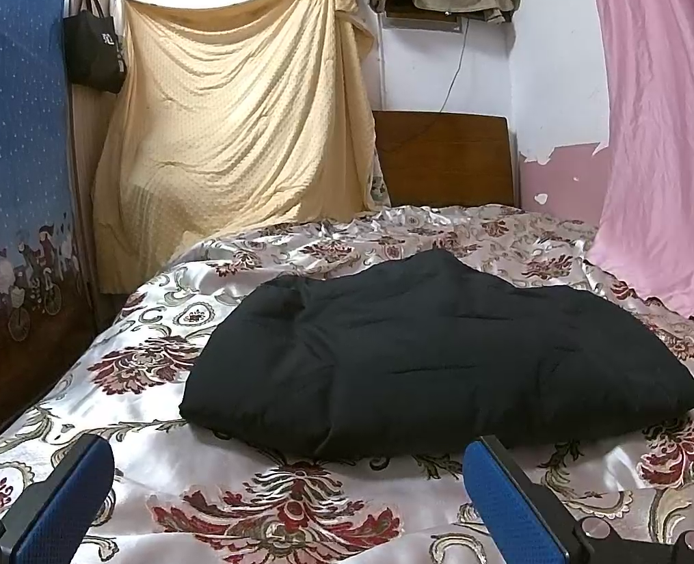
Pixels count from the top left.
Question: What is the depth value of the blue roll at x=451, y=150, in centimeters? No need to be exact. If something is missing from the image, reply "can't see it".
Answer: can't see it

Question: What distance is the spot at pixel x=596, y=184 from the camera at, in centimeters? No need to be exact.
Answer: 143cm

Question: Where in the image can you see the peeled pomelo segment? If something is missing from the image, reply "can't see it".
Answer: can't see it

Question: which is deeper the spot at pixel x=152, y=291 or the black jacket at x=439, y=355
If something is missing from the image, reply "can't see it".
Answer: the spot at pixel x=152, y=291

